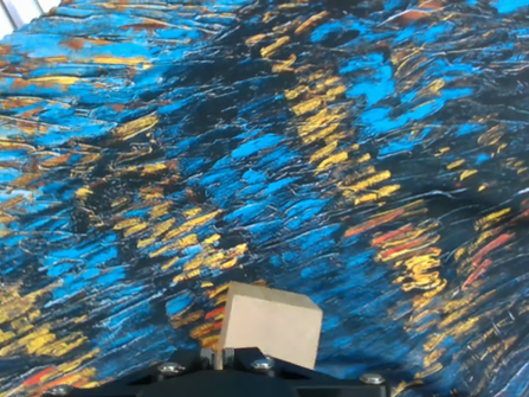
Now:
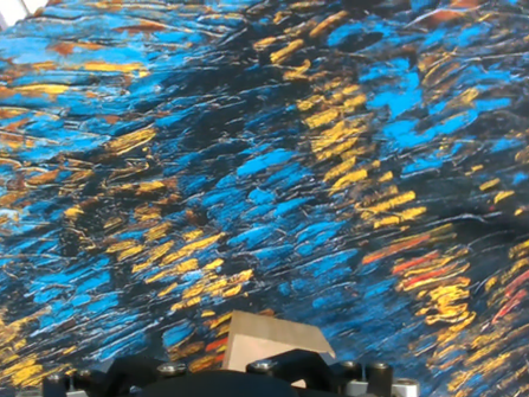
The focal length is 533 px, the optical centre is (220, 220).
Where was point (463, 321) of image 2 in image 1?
[435, 288]
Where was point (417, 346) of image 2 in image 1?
[395, 311]
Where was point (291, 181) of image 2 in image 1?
[281, 163]
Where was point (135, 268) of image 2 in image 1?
[140, 243]
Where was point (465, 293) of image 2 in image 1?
[437, 262]
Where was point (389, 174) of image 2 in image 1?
[367, 156]
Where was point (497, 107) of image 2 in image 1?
[461, 95]
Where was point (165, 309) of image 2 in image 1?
[167, 281]
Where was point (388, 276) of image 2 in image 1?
[368, 248]
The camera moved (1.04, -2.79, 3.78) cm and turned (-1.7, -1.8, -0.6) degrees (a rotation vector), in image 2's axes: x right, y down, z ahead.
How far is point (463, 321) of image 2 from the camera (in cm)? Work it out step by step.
Same point in image 1: (435, 288)
Lens distortion: small
With the camera's turn undone = (435, 288) rotated by (1.7, 1.8, 0.6) degrees = (453, 275)
Shift in y = 275 - 321 = -46 px
Pixels from centre = 275 - 220 = 55 px
Depth = (focal length * move down - pixels from centre * move ahead) / shift = (533 * (-2.79) - 55 * 3.78) / (-46) = (-1487.07 - 207.9) / (-46) = -1694.97 / (-46) = 36.8 cm
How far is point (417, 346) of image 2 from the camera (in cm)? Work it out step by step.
Same point in image 1: (395, 311)
Lens distortion: small
With the camera's turn undone = (395, 311) rotated by (1.7, 1.8, 0.6) degrees = (412, 298)
Shift in y = 298 - 346 = -48 px
Pixels from centre = 298 - 220 = 78 px
Depth = (focal length * move down - pixels from centre * move ahead) / shift = (533 * (-2.79) - 78 * 3.78) / (-48) = (-1487.07 - 294.84) / (-48) = -1781.91 / (-48) = 37.1 cm
